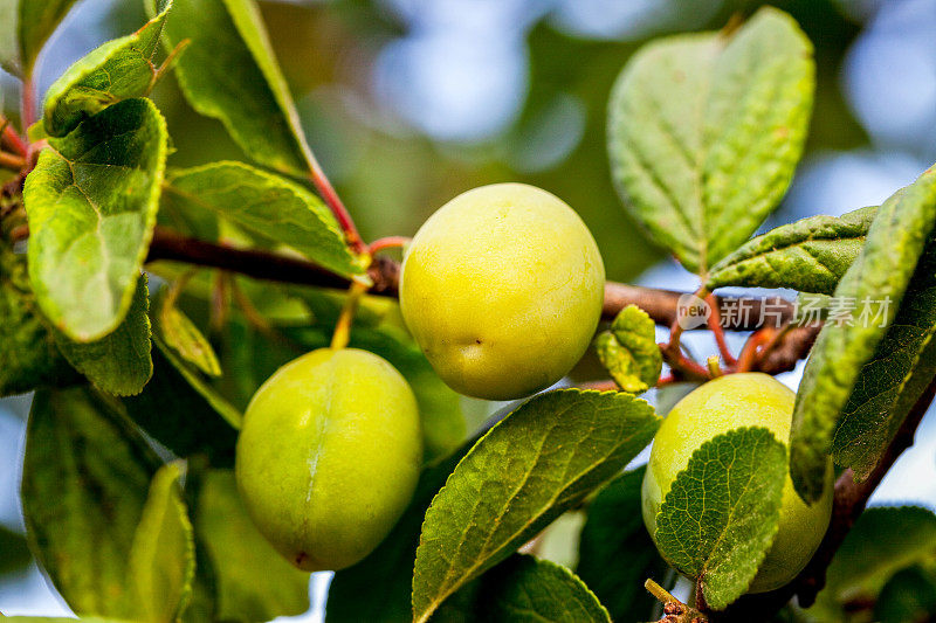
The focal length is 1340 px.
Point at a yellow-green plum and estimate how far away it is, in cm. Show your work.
Pixel: (329, 456)
Edge pixels: (303, 568), (355, 348)
Size in pixels = sqrt((355 - 303)**2 + (568 - 348)**2) = 226 px
Physical size ~ 3.5 cm
Depth = focal length * physical size / size in pixels = 1340 * 3.5 / 226 = 20.8 cm
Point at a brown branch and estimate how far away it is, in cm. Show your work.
Pixel: (391, 278)
Edge pixels: (152, 250), (789, 316)
Size in pixels = sqrt((789 - 152)**2 + (316 - 250)**2) = 640 px
Physical size ~ 11.6 cm
Depth = focal length * physical size / size in pixels = 1340 * 11.6 / 640 = 24.3 cm
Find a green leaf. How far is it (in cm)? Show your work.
Pixel: (711, 133)
Edge pixels: (660, 243), (770, 7)
Size in pixels = sqrt((770 - 660)**2 + (243 - 7)**2) = 260 px
Physical size ~ 5.2 cm
Depth = focal length * physical size / size in pixels = 1340 * 5.2 / 260 = 26.8 cm
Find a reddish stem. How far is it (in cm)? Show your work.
Pixel: (336, 206)
Edge pixels: (309, 154), (363, 254)
Size in pixels = sqrt((363 - 309)**2 + (254 - 154)**2) = 114 px
Physical size ~ 2.1 cm
Depth = focal length * physical size / size in pixels = 1340 * 2.1 / 114 = 24.7 cm
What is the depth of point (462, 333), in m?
0.201
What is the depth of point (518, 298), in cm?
20.0
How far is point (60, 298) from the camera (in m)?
0.176
